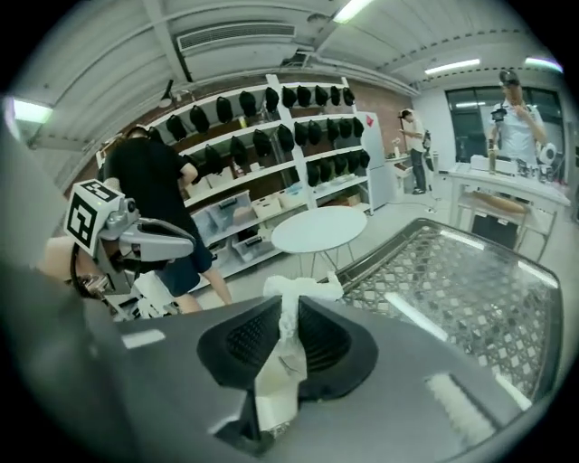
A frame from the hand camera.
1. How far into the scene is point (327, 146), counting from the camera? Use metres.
1.85
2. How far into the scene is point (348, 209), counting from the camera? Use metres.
0.75
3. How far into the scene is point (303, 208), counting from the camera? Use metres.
1.55
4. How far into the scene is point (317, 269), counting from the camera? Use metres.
1.32
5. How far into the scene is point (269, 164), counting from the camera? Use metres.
1.76
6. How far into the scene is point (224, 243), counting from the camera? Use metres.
1.36
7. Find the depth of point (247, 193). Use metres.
1.19
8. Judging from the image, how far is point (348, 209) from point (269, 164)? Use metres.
1.44
